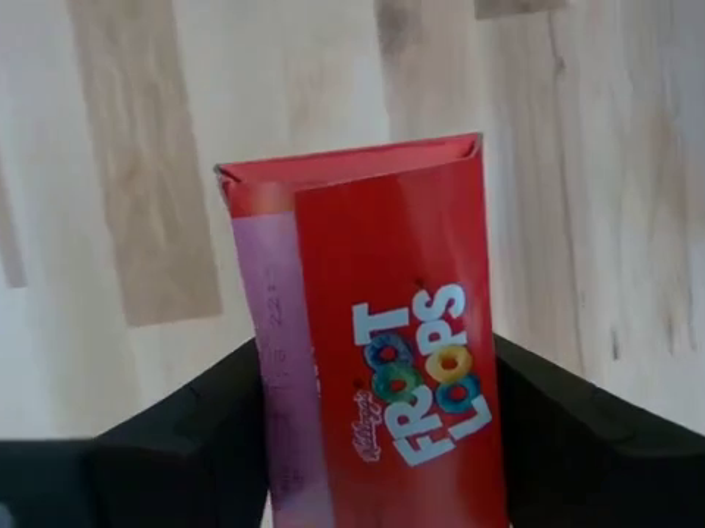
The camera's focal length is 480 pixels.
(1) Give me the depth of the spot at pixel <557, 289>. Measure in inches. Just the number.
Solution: 8.8
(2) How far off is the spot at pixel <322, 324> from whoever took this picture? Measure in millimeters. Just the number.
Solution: 70
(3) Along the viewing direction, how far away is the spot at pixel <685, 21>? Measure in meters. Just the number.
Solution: 0.212
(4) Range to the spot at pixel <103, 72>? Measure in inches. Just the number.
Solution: 8.2
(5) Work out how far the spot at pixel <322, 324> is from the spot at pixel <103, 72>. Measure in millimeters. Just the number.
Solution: 199
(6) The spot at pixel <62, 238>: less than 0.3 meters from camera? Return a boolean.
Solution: true
